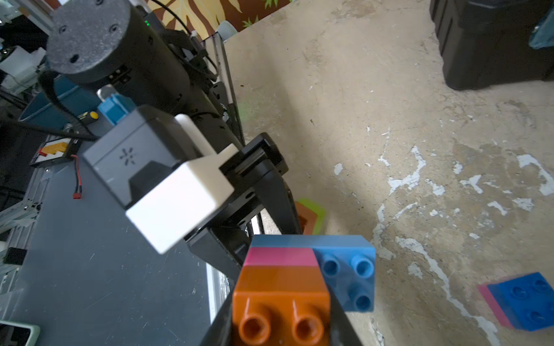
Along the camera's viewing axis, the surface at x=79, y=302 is 35.2 centimetres out.
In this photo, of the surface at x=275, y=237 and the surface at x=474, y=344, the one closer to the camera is the surface at x=275, y=237.
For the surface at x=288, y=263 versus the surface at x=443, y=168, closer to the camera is the surface at x=288, y=263.
